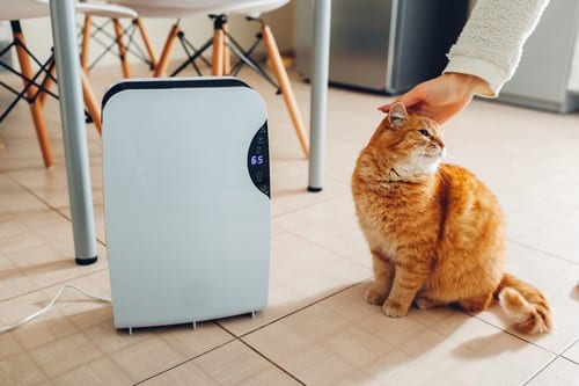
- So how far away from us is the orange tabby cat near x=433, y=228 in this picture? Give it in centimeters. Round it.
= 174
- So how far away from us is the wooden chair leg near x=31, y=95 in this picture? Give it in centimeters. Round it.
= 259
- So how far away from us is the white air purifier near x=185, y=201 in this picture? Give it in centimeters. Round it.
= 165
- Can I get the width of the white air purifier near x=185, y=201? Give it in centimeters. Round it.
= 29
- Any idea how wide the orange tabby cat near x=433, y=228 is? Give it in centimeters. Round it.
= 30
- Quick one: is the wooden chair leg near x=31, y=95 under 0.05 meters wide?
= yes
